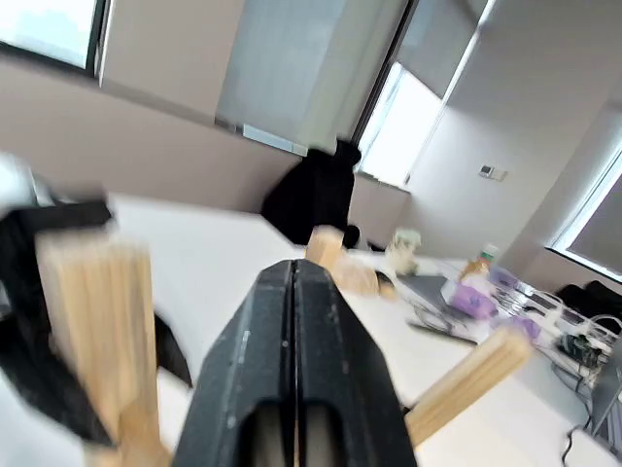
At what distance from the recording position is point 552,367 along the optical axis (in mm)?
749

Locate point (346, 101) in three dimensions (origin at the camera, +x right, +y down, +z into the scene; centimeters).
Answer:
(27.8, -94.6, 187.9)

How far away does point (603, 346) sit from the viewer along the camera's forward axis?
0.897 metres

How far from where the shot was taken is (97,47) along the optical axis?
107.4 cm

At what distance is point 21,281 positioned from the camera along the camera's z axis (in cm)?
15.1

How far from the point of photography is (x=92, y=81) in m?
1.086

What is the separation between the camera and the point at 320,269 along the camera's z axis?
8.5cm

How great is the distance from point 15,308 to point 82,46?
1.366m

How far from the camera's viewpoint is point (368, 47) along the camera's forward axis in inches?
69.41

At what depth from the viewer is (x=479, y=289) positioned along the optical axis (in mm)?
836

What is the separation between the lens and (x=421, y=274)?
944 millimetres

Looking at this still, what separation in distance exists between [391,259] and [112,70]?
123.3 centimetres

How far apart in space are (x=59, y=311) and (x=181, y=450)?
0.393 feet

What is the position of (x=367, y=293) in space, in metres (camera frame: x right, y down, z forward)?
(0.152, 0.101, 0.691)

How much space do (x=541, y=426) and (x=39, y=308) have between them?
2.342 feet

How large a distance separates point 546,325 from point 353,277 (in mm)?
768

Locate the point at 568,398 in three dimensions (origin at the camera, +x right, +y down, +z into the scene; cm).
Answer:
(58.1, 32.3, 63.9)
